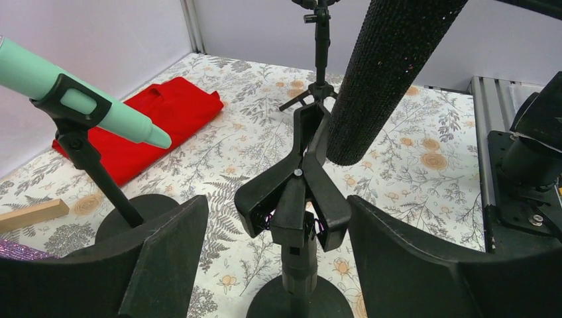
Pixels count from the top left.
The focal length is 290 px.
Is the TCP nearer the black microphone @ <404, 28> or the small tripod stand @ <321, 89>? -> My pick is the black microphone.
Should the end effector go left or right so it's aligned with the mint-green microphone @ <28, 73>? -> It's left for the mint-green microphone @ <28, 73>.
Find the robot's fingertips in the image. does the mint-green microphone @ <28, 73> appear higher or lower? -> The mint-green microphone @ <28, 73> is higher in the image.
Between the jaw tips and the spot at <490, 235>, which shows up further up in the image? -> The jaw tips are further up in the image.
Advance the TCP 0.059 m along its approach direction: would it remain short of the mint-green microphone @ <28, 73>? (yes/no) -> Yes.
